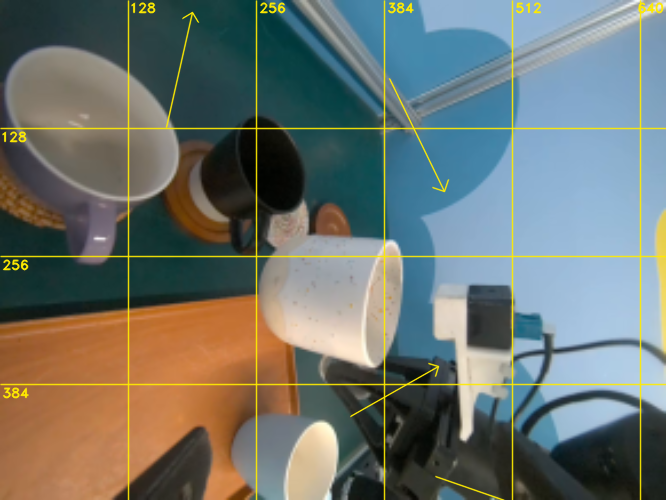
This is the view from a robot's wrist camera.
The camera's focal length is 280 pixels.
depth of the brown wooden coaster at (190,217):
30 cm
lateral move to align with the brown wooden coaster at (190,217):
17 cm to the left
